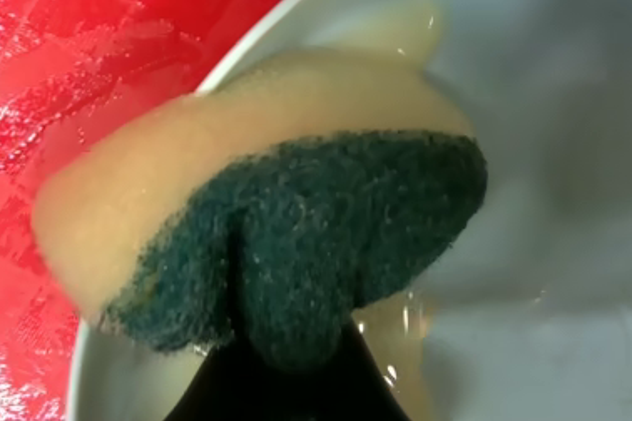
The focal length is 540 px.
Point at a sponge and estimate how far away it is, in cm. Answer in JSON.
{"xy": [265, 206], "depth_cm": 7.2}
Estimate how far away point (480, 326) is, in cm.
10.5
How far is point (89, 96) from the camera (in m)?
0.09
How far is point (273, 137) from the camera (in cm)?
7.6
